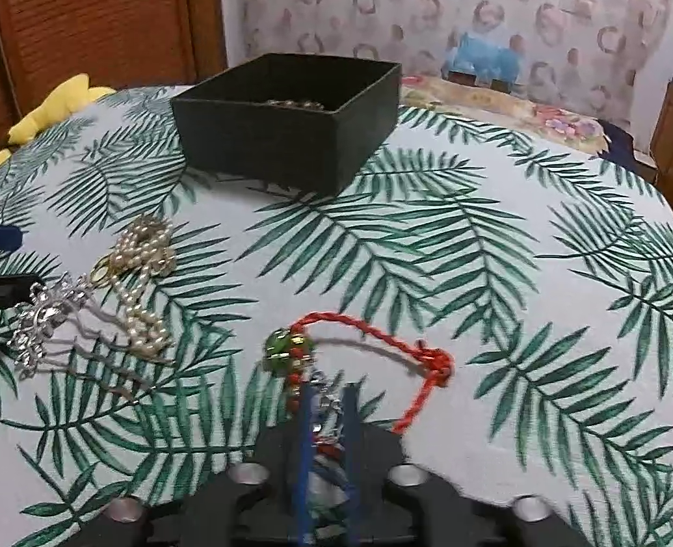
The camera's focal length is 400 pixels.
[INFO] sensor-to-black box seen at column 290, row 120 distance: 218mm.
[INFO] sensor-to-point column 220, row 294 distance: 190mm.
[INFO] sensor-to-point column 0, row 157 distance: 536mm.
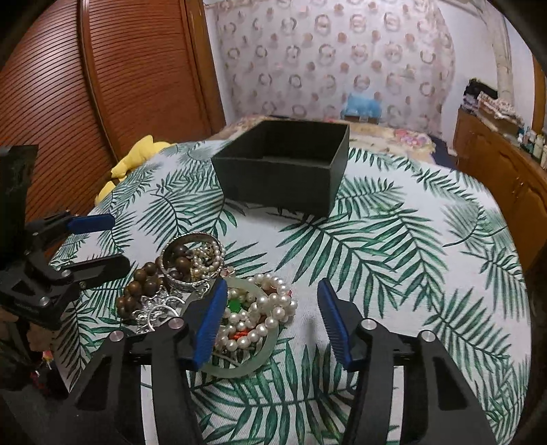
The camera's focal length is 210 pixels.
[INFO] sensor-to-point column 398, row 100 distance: 1387mm.
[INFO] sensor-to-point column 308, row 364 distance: 114mm.
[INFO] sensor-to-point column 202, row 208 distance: 245mm.
